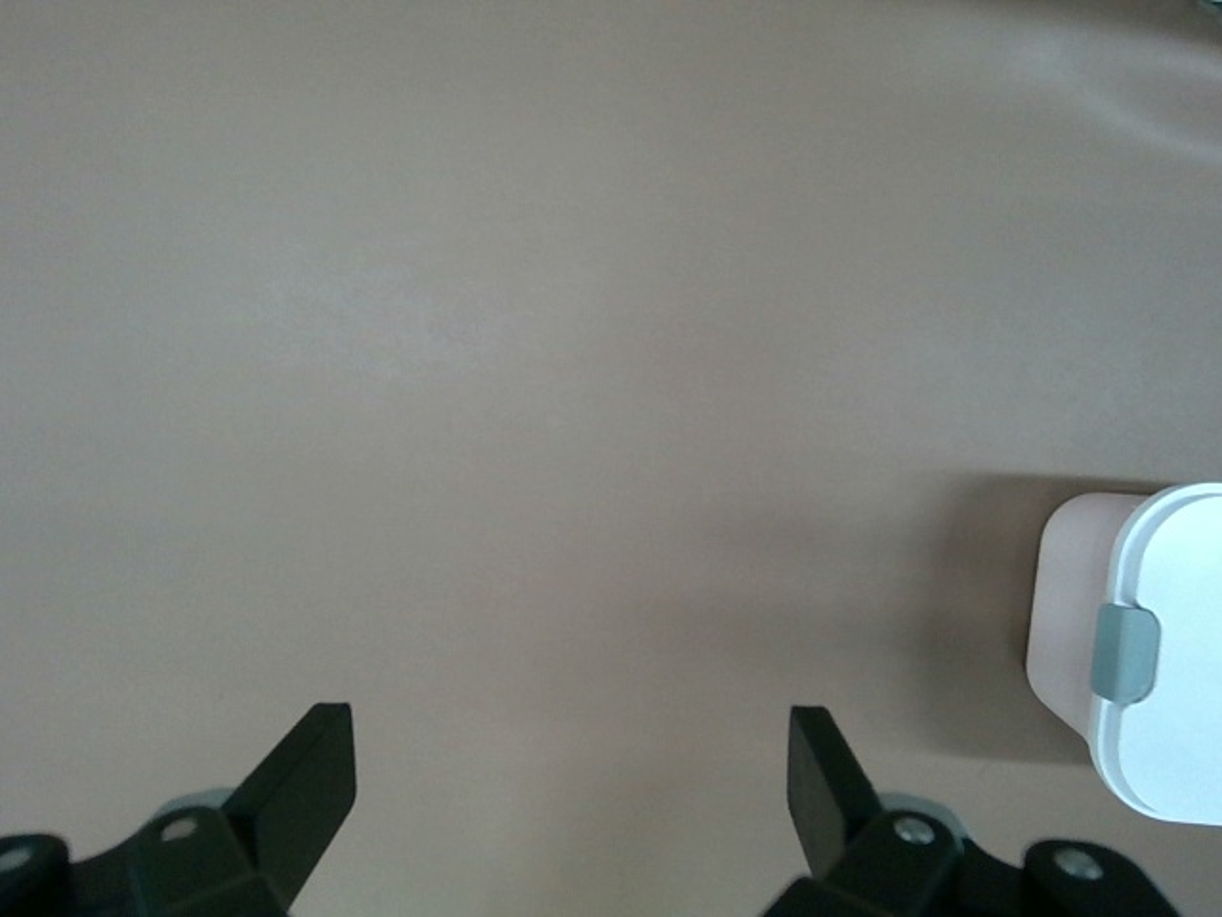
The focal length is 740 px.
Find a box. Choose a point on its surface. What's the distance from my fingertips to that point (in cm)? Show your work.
Where the fingertips would meet: pixel (570, 746), depth ≈ 16.4 cm
Box: pixel (1156, 650), depth ≈ 49.4 cm
Forward = object depth - fingertip depth = 49.4 - 16.4 = 33.0 cm
Right of the fingertips ≈ 37.4 cm
Down from the fingertips ≈ 6.2 cm
Total distance = sqrt(forward^2 + right^2 + down^2) = sqrt(33.0^2 + 37.4^2 + 6.2^2) = 50.3 cm
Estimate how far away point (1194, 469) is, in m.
0.641
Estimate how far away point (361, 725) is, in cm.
65.2
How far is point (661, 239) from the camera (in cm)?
62.2
